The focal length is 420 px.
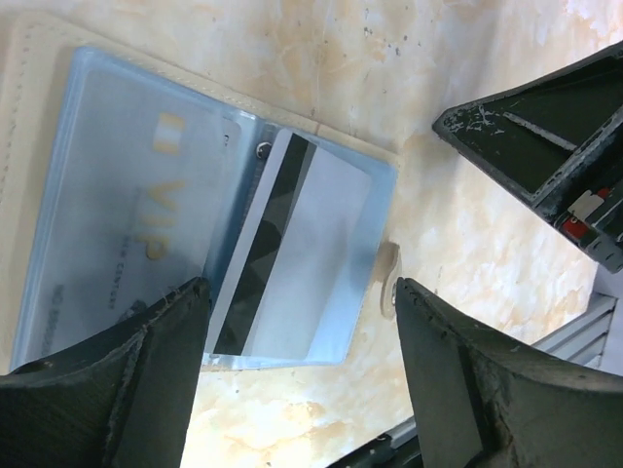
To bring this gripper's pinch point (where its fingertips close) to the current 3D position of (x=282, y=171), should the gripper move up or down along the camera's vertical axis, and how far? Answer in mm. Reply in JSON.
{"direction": "up", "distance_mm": 42}

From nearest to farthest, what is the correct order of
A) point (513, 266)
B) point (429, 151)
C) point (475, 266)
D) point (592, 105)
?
point (592, 105)
point (429, 151)
point (475, 266)
point (513, 266)

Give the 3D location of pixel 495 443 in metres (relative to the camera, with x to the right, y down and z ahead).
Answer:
(0.032, 0.036, 0.073)

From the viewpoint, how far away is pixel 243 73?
146 mm

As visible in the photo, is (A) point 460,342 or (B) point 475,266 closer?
(A) point 460,342

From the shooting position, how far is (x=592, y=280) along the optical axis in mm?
439

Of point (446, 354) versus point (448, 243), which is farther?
point (448, 243)

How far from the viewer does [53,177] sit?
0.384 ft

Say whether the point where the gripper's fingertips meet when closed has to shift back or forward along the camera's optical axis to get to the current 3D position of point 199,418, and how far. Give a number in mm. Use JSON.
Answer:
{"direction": "forward", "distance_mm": 21}

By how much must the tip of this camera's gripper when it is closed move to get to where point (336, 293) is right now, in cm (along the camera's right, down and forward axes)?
(1.5, 0.9, 4.8)

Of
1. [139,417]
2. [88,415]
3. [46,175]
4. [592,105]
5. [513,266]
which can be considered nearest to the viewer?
[88,415]

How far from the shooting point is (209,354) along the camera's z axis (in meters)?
0.161

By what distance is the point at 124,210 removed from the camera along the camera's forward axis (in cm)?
13.0

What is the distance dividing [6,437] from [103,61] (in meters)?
0.103

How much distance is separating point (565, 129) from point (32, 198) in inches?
7.33

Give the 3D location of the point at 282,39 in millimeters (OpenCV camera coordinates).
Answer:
(-11, -71, 152)

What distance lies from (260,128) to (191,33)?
0.125 feet

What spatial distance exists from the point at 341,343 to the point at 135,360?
5.59 inches

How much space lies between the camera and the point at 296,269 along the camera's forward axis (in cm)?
17.4

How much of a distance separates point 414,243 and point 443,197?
0.032 metres

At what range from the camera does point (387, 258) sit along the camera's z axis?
22.1 cm

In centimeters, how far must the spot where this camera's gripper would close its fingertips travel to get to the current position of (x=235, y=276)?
2.6

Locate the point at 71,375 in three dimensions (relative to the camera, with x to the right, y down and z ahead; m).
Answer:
(-0.037, 0.022, 0.064)

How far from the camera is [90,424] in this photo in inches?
2.55

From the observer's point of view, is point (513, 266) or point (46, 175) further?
point (513, 266)

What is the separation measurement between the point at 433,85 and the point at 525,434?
7.16 inches

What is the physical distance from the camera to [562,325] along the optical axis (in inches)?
16.38
